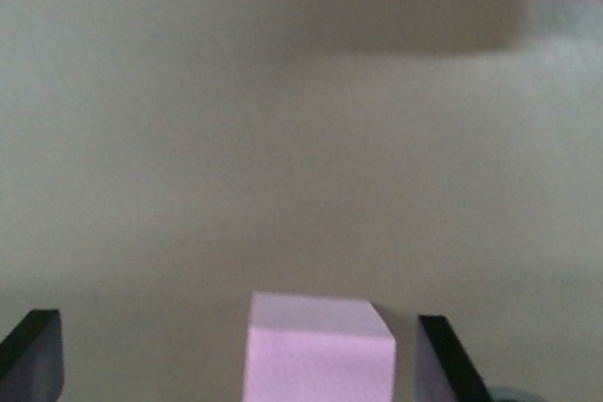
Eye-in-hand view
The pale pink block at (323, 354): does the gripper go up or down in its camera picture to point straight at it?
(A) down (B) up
(A) down
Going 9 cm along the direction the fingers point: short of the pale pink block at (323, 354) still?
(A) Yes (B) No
(B) No
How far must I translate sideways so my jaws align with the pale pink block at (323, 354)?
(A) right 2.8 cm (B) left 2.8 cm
(A) right 2.8 cm
